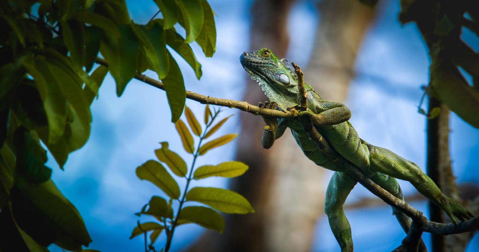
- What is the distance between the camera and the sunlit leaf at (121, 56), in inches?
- 21.4 in
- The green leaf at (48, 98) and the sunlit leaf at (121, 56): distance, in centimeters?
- 8.7 cm
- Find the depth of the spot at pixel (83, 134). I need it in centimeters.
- 53.1 cm
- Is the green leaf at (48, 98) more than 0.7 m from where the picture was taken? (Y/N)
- N
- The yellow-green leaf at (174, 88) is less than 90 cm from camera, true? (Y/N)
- Y
